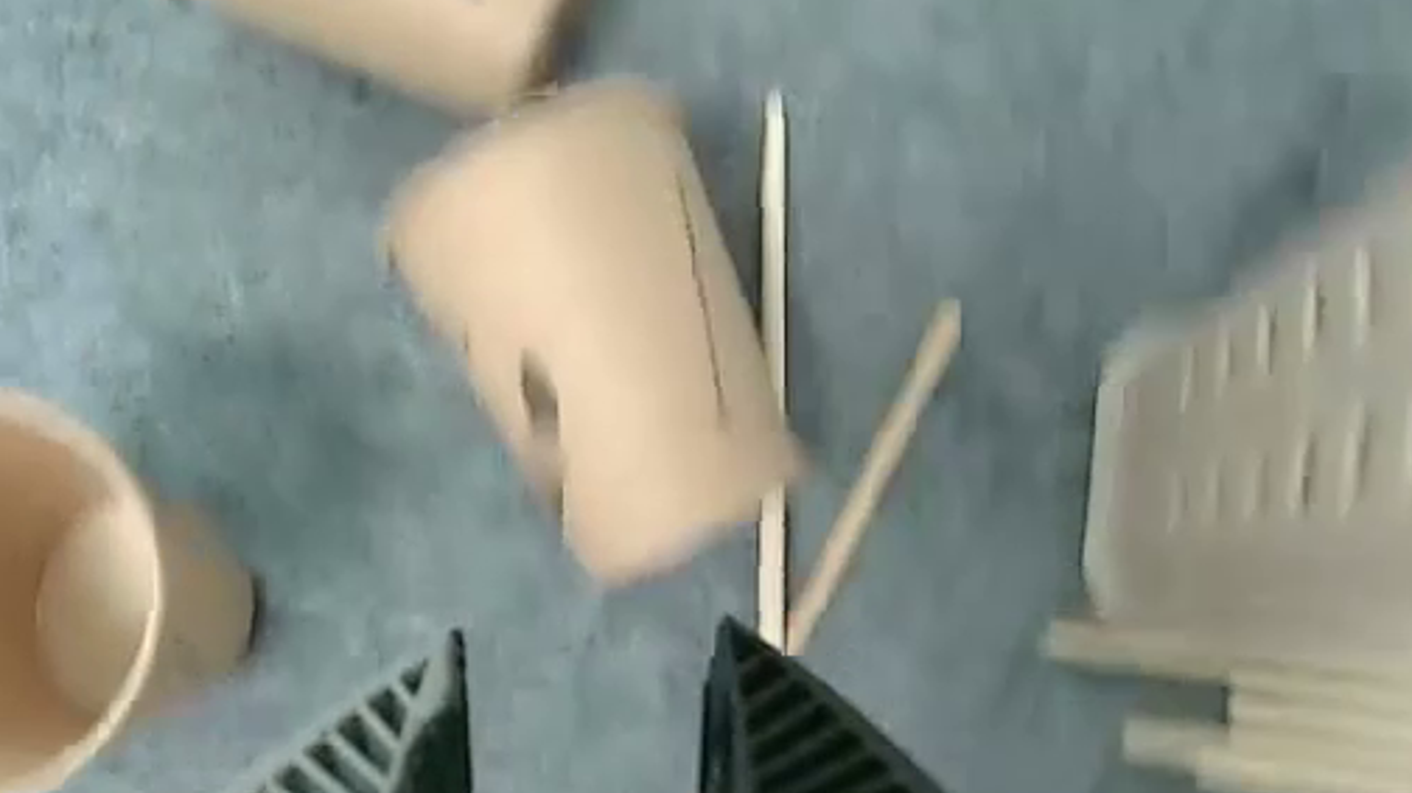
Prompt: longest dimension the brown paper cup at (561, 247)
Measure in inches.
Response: 3.6 in

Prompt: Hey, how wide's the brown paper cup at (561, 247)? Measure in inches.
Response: 2.4 in

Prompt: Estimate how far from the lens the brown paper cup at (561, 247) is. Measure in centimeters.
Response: 24.9 cm

